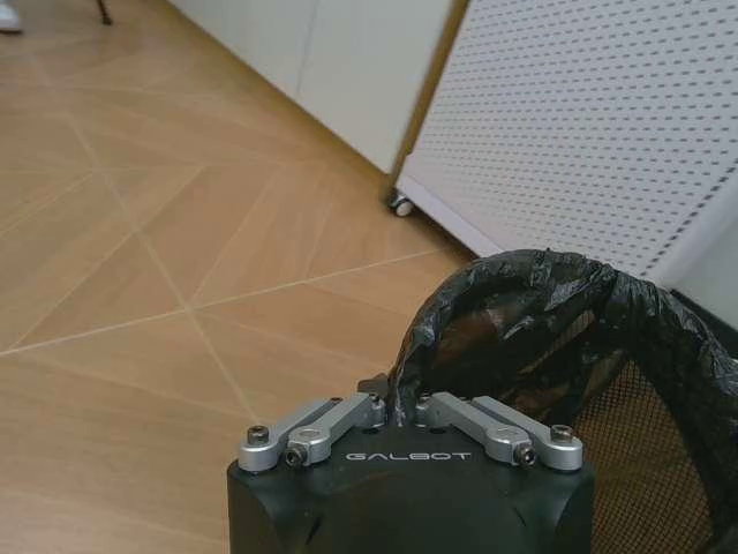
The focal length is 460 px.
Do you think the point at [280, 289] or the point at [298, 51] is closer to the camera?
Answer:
point at [280, 289]
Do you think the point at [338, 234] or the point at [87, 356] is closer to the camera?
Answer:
point at [87, 356]
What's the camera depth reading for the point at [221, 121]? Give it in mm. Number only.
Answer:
1186
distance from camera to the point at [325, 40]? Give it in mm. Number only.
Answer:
1107
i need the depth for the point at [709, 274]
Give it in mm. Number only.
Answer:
1045
